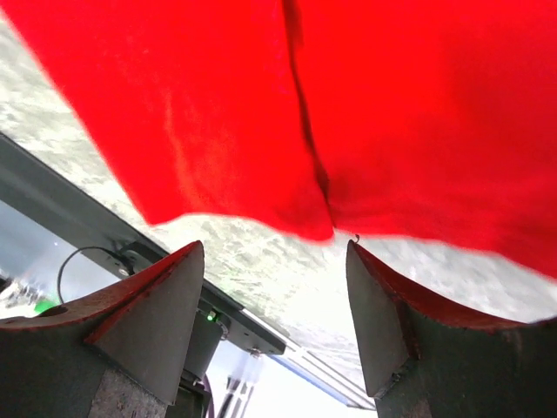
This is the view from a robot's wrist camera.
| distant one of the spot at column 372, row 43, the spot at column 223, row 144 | spot at column 223, row 144 |
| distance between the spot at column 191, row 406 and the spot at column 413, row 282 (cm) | 24.7 |
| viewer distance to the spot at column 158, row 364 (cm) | 9.8 |
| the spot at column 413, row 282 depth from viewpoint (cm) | 9.8 |
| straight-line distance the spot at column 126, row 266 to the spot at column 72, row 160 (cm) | 13.9 |
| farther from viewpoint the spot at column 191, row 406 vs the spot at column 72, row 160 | spot at column 191, row 406 |
